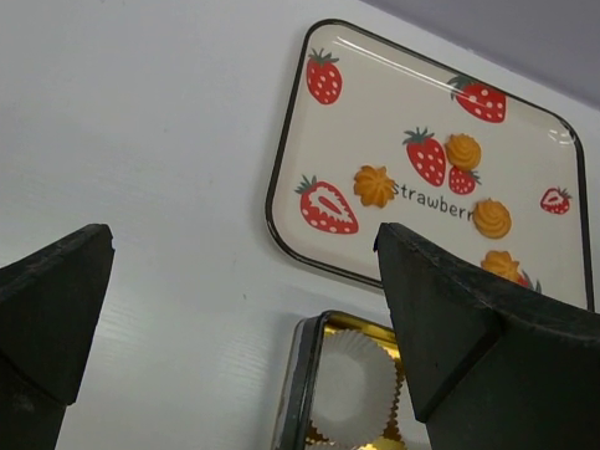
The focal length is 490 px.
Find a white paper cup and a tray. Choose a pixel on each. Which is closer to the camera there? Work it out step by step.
White paper cup: pixel (357, 374), depth ≈ 38.8 cm
Tray: pixel (396, 138), depth ≈ 49.1 cm
Compare the depths: 38.8 < 49.1
Closer: white paper cup
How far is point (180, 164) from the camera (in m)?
0.413
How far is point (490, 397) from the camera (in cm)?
7.8
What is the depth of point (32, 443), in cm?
9.9
